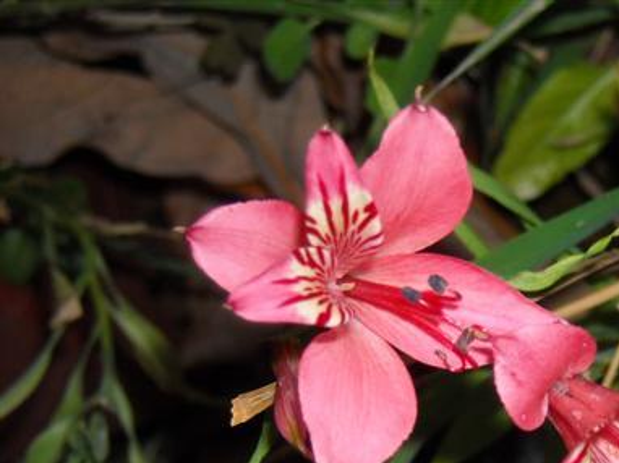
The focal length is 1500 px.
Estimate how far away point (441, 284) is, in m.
0.266
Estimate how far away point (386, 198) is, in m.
0.263
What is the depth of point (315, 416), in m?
0.261
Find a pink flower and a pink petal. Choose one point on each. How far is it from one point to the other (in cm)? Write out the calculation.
Pink flower: at (375, 290), depth ~ 27.6 cm
Pink petal: at (457, 316), depth ~ 27.0 cm
Difference in the image plane ~ 1.6 cm
Depth difference = 27.6 - 27.0 = 0.6 cm
Straight-line distance = sqrt(difference in the image plane**2 + depth difference**2) = sqrt(1.6**2 + 0.6**2) = 1.7 cm
